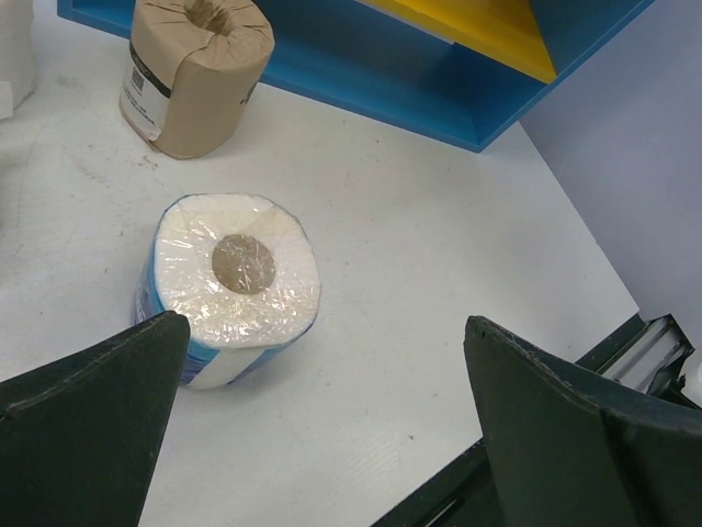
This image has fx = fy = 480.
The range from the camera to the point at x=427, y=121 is 617 mm.
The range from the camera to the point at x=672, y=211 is 680 mm.
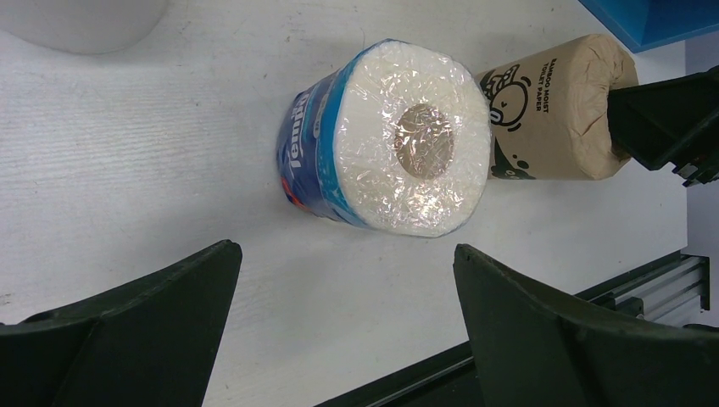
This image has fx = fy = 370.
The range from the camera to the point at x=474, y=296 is 123 mm.
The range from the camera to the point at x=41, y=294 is 213 mm.
